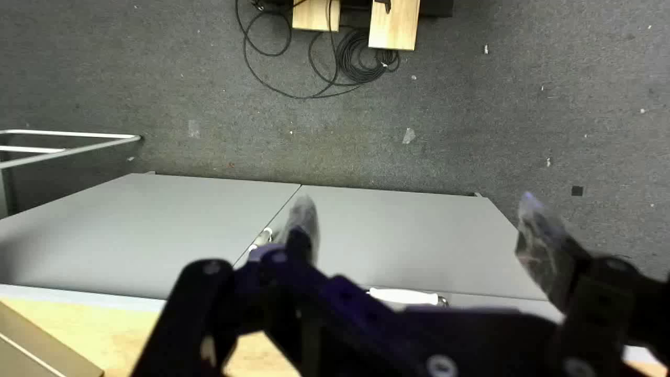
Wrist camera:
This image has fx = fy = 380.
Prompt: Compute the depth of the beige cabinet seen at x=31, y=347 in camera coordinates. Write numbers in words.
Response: five hundred forty-eight millimetres

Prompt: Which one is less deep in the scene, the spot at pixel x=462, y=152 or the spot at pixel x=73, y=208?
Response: the spot at pixel x=73, y=208

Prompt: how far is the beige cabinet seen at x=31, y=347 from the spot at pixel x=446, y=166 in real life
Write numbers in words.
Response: one thousand seventy-eight millimetres

